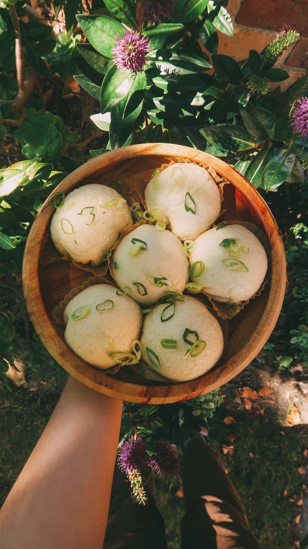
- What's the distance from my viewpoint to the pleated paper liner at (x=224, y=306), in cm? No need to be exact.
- 39 centimeters
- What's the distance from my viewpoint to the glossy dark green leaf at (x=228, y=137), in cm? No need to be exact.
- 42 centimeters
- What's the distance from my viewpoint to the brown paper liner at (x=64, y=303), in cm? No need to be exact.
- 39 centimeters
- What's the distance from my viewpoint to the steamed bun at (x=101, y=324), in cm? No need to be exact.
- 35 centimeters
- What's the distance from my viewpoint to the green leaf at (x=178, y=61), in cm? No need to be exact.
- 39 centimeters
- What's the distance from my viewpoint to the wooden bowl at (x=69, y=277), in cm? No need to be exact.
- 40 centimeters
